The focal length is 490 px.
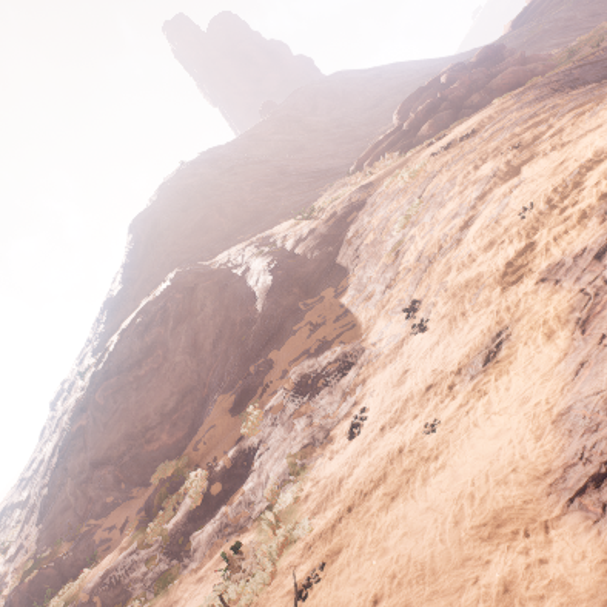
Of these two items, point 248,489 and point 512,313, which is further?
point 248,489

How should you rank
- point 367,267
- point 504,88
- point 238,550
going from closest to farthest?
point 238,550 < point 367,267 < point 504,88

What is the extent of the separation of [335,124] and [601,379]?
192 feet

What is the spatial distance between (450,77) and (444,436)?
31.3 m

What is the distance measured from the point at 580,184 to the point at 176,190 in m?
38.1

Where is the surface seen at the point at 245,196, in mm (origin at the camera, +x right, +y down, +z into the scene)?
(-4564, -8236, 37605)

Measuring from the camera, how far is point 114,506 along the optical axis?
2002 centimetres

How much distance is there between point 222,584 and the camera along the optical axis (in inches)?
428

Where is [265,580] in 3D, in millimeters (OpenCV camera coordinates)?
(-744, 5201, 9265)

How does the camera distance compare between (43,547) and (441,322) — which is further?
(43,547)

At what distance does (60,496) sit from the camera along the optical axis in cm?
2254

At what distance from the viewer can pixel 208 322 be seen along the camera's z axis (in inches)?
928

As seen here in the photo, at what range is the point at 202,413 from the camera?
70.1 feet

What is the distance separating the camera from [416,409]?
31.9ft

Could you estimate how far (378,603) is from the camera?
620 cm

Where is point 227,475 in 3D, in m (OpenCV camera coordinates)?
(-2.33, 5.15, 14.63)

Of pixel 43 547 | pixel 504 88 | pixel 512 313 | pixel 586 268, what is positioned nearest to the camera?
pixel 586 268

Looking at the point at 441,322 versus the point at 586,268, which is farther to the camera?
the point at 441,322

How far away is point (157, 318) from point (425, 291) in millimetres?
16468

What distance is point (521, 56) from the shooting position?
31.6 metres

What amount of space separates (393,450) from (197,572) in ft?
23.4

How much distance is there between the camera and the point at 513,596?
4743 mm

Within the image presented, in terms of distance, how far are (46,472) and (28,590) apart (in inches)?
288
